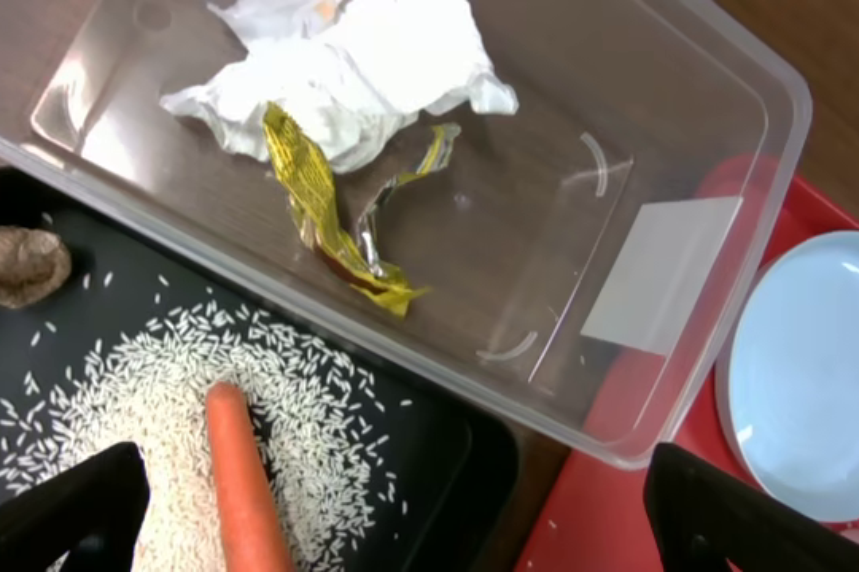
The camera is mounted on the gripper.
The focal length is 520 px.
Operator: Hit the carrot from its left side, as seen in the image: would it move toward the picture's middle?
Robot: yes
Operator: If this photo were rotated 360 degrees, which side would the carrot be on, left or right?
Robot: left
